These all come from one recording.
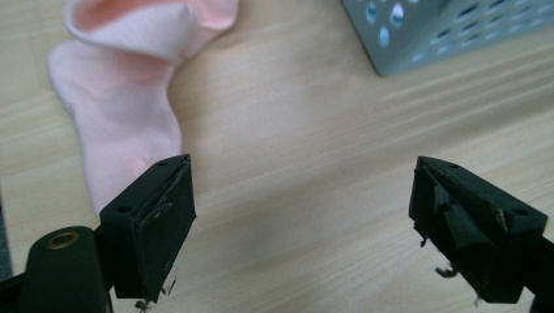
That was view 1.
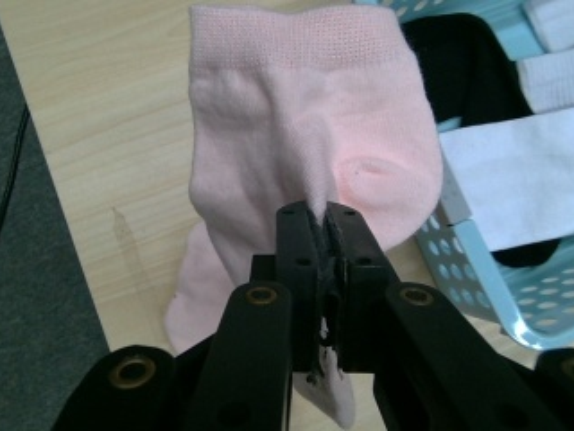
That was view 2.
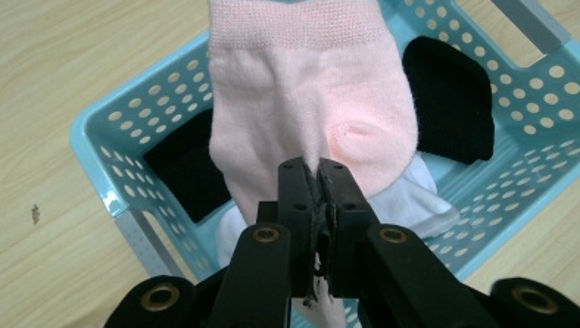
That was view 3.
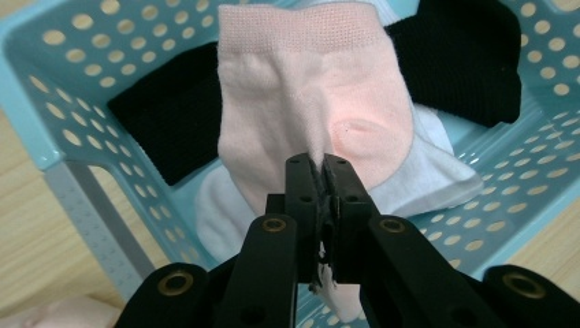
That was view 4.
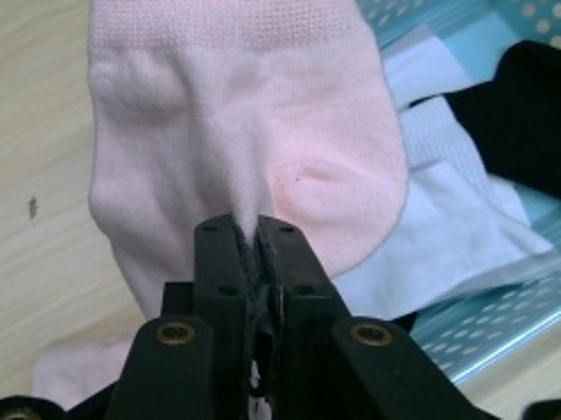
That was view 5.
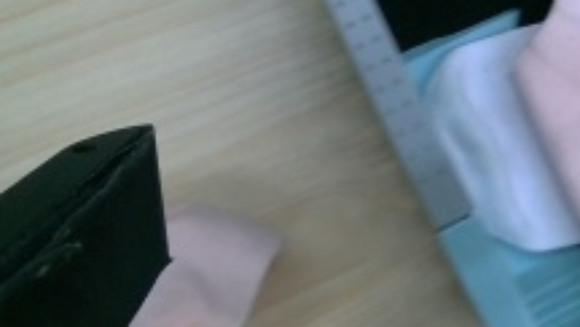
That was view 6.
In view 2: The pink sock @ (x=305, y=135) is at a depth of 0.12 meters.
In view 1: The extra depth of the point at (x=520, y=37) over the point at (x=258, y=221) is 0.03 meters.
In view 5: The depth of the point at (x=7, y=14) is 0.35 meters.
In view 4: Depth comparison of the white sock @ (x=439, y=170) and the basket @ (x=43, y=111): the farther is the white sock.
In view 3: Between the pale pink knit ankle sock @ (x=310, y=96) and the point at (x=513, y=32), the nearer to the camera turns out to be the pale pink knit ankle sock @ (x=310, y=96).
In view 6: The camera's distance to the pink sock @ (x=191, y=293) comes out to 0.19 meters.
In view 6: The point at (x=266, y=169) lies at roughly 0.22 meters from the camera.
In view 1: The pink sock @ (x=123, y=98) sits 0.15 meters from the camera.
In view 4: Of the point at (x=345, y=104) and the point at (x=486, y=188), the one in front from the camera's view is the point at (x=345, y=104).
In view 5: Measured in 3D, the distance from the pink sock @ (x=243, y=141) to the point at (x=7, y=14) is 0.33 meters.
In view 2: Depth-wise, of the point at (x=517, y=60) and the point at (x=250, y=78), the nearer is the point at (x=250, y=78).
